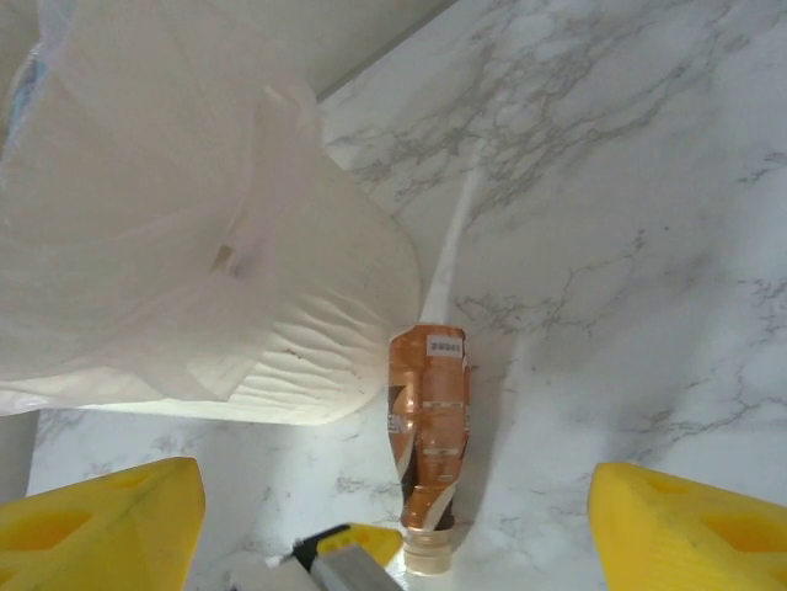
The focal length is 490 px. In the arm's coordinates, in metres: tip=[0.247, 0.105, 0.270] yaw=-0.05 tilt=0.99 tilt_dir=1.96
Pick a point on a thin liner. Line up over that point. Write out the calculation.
Thin liner: at (183, 248)
Spot straight below the gripper: (632, 510)
Gap right in the picture ≈ -0.105 m
Gap up in the picture ≈ 0.090 m
Picture right, in the arm's axes = (cos(yaw), sin(yaw)) = (cos(-0.05), sin(-0.05)) = (0.999, -0.050)
Picture up, in the arm's axes = (-sin(yaw), cos(yaw)) = (0.050, 0.999)
Move = gap right × picture right + gap up × picture up = -0.105 × (0.999, -0.050) + 0.090 × (0.050, 0.999) = (-0.100, 0.095) m
New position = tip + move = (0.247, 0.105) + (-0.100, 0.095) = (0.147, 0.200) m
Length of the move = √((-0.100)² + 0.095²) = 0.138 m
Lined up already (within 0.02 m)? 0.138 ≥ 0.02, so no
